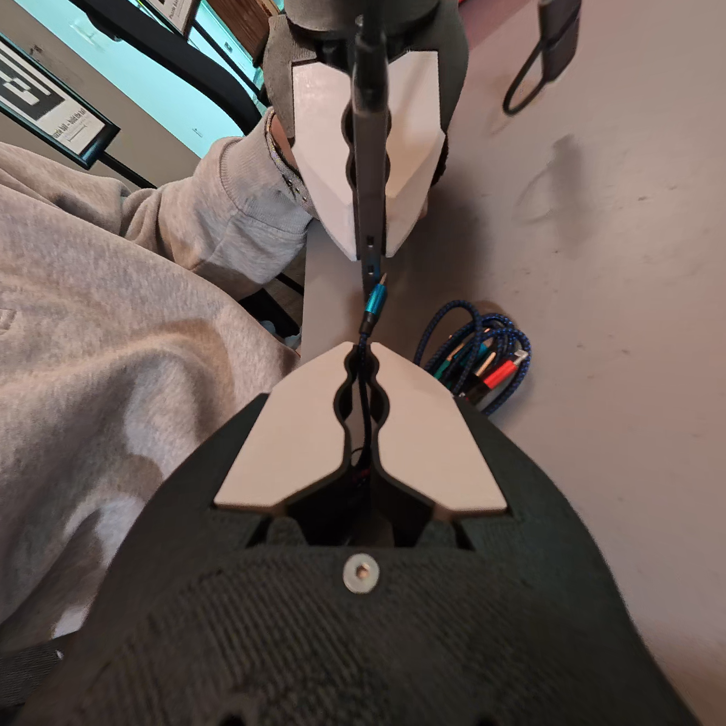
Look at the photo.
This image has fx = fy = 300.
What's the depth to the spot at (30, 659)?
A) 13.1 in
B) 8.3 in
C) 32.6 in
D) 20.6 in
B)
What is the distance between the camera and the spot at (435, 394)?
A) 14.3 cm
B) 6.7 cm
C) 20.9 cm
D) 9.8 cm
D)
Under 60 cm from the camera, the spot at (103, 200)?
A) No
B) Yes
B)
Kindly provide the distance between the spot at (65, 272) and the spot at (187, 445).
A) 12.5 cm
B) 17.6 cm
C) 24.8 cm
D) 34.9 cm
B)
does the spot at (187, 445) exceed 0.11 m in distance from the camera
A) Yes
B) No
A)
